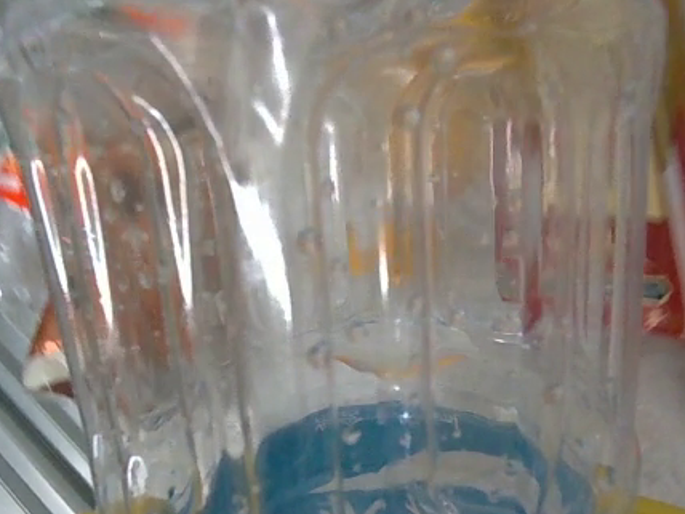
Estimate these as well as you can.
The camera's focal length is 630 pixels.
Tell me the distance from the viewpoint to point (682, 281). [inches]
7.3in

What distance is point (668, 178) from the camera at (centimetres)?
19.4cm

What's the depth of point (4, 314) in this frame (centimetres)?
32.4cm

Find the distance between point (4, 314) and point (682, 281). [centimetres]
31.0cm

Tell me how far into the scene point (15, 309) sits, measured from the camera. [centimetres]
32.3cm

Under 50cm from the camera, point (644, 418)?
yes

